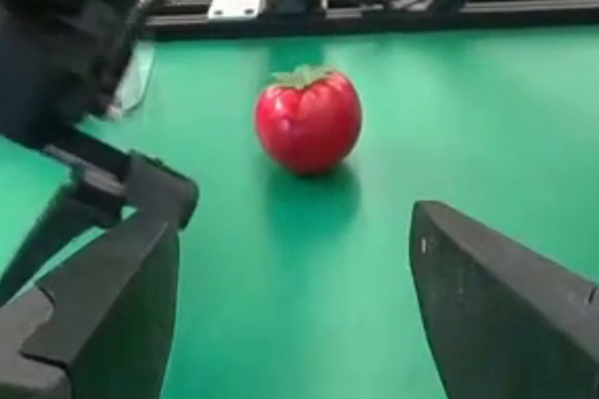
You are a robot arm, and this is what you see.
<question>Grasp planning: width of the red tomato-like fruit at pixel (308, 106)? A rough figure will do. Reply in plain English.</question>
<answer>6 cm wide.</answer>
